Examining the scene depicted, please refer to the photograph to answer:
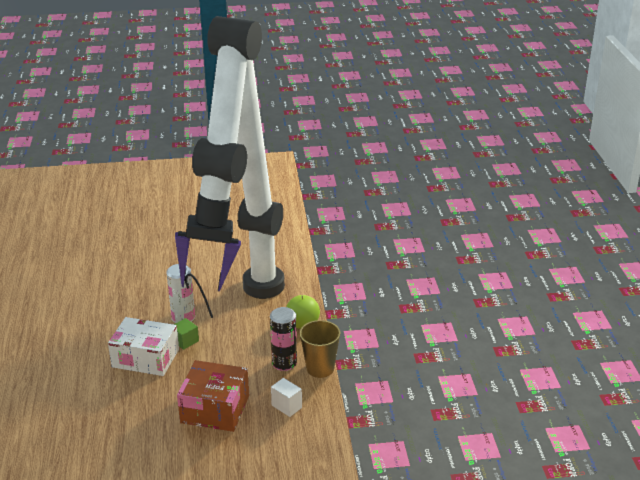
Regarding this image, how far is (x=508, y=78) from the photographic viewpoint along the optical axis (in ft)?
17.71

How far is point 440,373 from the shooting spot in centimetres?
336.0

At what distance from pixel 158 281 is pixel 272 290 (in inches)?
11.15

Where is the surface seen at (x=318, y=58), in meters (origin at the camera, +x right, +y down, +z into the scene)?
(-0.009, -1.045, 5.647)

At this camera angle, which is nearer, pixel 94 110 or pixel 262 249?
pixel 262 249

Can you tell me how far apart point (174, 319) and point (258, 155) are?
1.390 ft

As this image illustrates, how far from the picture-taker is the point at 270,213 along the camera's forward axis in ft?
7.04

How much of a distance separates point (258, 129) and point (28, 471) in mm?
799

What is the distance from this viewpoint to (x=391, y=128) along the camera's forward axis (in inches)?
192.98

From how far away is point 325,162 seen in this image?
4613 millimetres

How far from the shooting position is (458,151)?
4695mm

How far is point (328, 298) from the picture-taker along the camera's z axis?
12.212 feet

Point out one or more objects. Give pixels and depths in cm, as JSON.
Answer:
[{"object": "block", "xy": [286, 397], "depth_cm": 191.3}, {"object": "can", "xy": [283, 338], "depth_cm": 199.6}]

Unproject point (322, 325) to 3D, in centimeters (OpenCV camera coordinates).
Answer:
(0.5, 17.8, 203.9)

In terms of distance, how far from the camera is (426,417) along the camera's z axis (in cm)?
318.1

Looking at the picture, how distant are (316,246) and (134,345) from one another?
2.04 m

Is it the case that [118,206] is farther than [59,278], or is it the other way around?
[118,206]

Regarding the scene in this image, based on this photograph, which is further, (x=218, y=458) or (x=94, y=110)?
(x=94, y=110)
